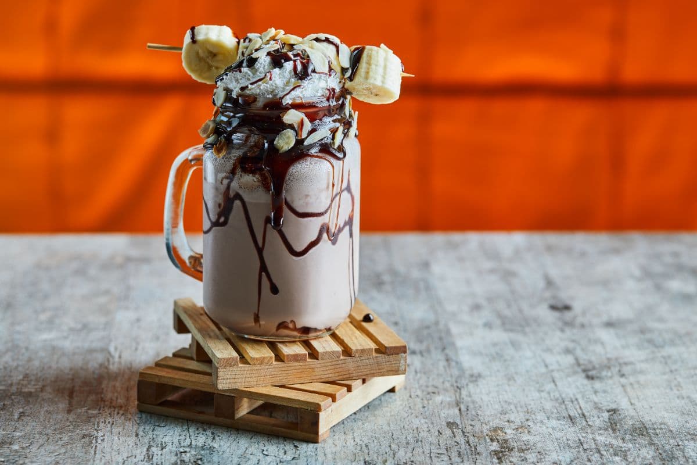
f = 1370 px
How far into the scene is the wooden coaster seen at 253,404, counting from the camera?
0.702 m.
Estimate how far from the lens the banana slice on skewer seen at 375,74 is.
The banana slice on skewer seen at 375,74 sits about 0.674 m away.
Please give distance of the banana slice on skewer seen at 375,74 from the spot at 104,300.
Best guess: 0.302 m.
